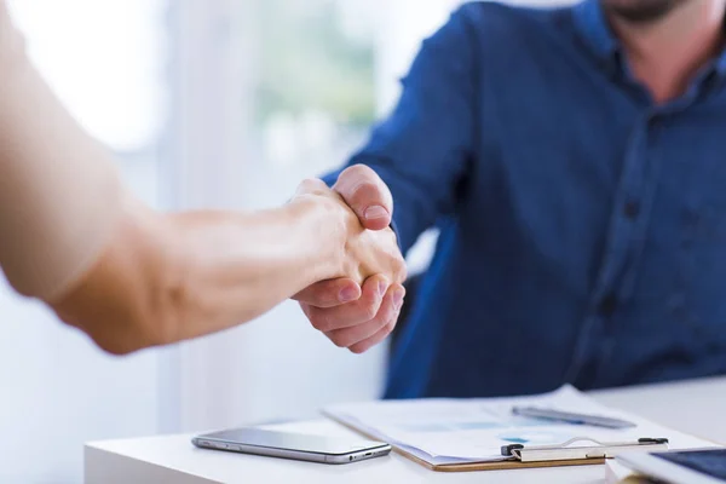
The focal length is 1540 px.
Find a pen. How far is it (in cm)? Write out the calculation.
Position in the image: (571, 418)
Edges: (512, 409), (635, 426)
Size in pixels = sqrt((635 - 512)^2 + (426 - 409)^2) = 124 px
Physical size: about 9.8 cm
Distance = focal length * physical size / size in pixels = 1540 * 9.8 / 124 = 121.7 cm
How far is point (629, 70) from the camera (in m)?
1.676
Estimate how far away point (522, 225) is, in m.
1.641
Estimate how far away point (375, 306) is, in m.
1.241
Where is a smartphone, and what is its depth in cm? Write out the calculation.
Position in the image: (293, 444)
Edges: (191, 439), (390, 451)
Size in pixels = sqrt((390 - 191)^2 + (451 - 439)^2) = 199 px
Physical size: about 14.1 cm
Distance = focal length * physical size / size in pixels = 1540 * 14.1 / 199 = 109.1 cm
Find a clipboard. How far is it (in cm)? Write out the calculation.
Position in the image: (539, 454)
Edges: (330, 418), (667, 449)
Size in pixels = sqrt((667 - 330)^2 + (449 - 418)^2) = 338 px
Physical size: about 23.7 cm
Distance = focal length * physical size / size in pixels = 1540 * 23.7 / 338 = 108.0 cm
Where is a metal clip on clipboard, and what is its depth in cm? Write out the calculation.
Position in the image: (581, 449)
Edges: (502, 454), (667, 444)
Size in pixels = sqrt((667 - 502)^2 + (454 - 444)^2) = 165 px
Physical size: about 11.5 cm
Distance = focal length * physical size / size in pixels = 1540 * 11.5 / 165 = 107.3 cm
